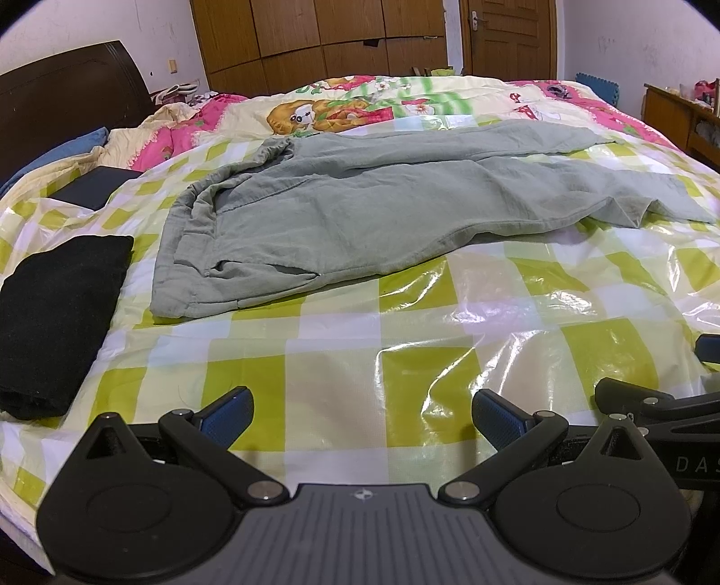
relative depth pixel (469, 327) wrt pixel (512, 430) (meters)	0.11
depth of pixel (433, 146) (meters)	0.42
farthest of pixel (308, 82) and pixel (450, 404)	pixel (308, 82)
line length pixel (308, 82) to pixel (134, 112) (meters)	1.30
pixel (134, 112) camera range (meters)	0.97
